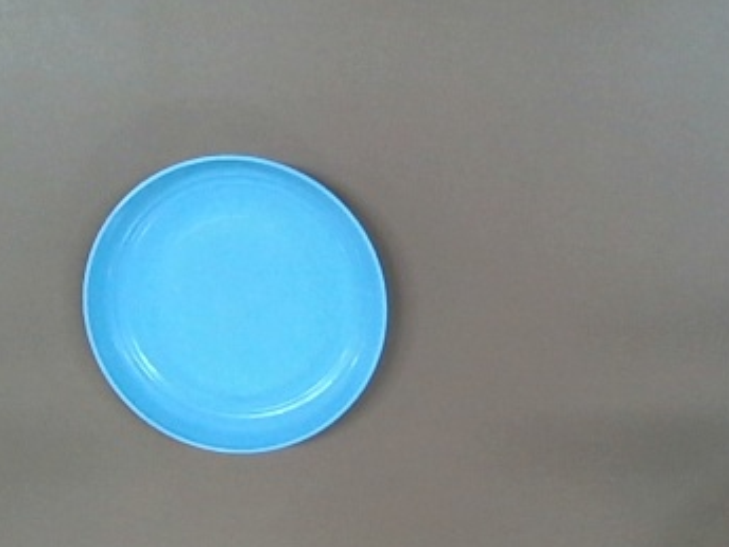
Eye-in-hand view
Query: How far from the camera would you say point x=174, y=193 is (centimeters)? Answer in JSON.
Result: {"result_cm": 53.6}
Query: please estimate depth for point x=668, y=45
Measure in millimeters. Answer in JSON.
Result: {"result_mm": 516}
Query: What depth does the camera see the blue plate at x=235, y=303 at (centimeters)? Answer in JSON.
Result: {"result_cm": 55.0}
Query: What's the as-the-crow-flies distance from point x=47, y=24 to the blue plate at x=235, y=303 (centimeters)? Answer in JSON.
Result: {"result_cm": 21.4}
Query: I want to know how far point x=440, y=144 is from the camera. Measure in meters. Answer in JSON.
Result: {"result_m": 0.531}
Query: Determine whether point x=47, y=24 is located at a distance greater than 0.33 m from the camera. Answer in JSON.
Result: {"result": true}
